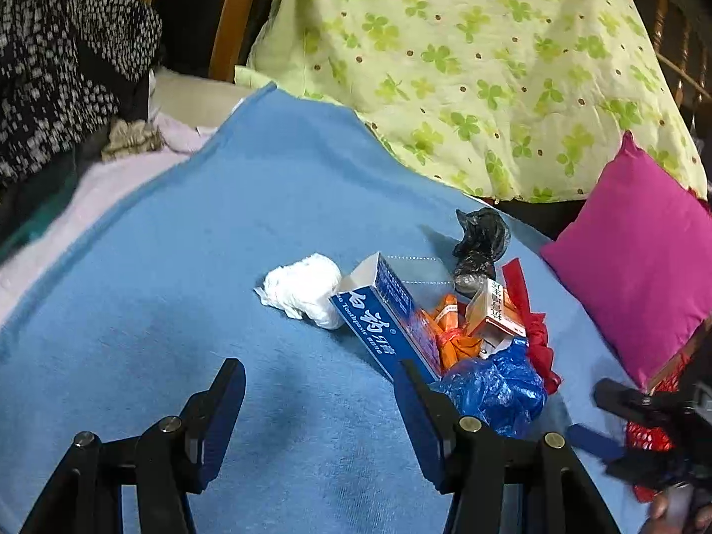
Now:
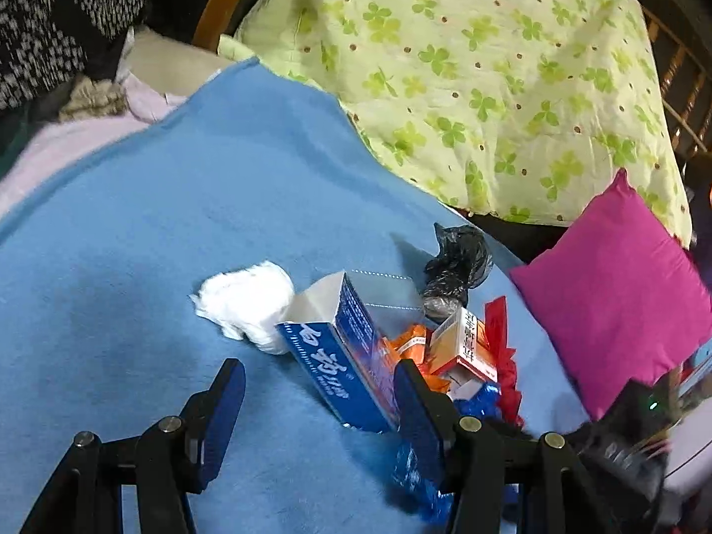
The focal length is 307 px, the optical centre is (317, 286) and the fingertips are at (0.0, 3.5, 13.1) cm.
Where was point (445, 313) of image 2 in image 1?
[475, 287]
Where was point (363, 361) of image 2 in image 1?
[404, 320]
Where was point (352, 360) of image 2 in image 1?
[394, 317]
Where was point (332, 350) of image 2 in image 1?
[376, 309]
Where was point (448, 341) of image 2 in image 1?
[479, 309]
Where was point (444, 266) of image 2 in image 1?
[469, 247]
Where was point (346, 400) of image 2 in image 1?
[393, 356]
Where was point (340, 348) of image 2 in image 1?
[382, 307]
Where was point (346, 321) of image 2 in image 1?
[385, 287]
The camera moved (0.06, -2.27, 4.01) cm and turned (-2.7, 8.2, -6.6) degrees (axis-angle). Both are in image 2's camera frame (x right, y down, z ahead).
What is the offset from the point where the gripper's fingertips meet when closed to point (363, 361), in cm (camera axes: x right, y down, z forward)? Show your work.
Match in image 1: (404, 320)
Lens distortion: small
Corrected for the turn = (404, 320) rotated by (2.7, -8.2, 6.6) degrees = (354, 312)
Parallax in y = 312 − 361 = -49 px
Pixels from centre = 312 − 286 = 26 px
Depth = (focal length × move down − pixels from centre × move ahead) / parallax = (307 × (-2.27) − 26 × 4.01) / (-49) = (-696.89 − 104.26) / (-49) = -801.15 / (-49) = 16.3 cm
Right of the camera ≈ 2.6 cm
Down from the camera ≈ 4.1 cm
From the fingertips = (right, down, depth) − fingertips = (2.6, 4.1, 16.3) − (0.0, 3.5, 13.1) = (2.6, 0.6, 3.2) cm
Would the fingertips close on that exact spot? no
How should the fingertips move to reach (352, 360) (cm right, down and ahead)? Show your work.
Match in image 1: (394, 317)
Lens distortion: small
Corrected for the turn = (394, 317) rotated by (2.7, -8.2, 6.6) degrees = (345, 308)
Parallax in y = 308 − 360 = -52 px
Pixels from centre = 308 − 286 = 22 px
Depth = (focal length × move down − pixels from centre × move ahead) / parallax = (307 × (-2.27) − 22 × 4.01) / (-52) = (-696.89 − 88.22) / (-52) = -785.11 / (-52) = 15.1 cm
Right of the camera = (x − centre x) × depth / focal length = (352 − 317) × 15.1 / 307 = 1.7 cm
Down from the camera = (y − centre y) × depth / focal length = (360 − 286) × 15.1 / 307 = 3.6 cm
From the fingertips = (right, down, depth) − fingertips = (1.7, 3.6, 15.1) − (0.0, 3.5, 13.1) = (1.7, 0.1, 2.0) cm
Would the fingertips close on that exact spot? no
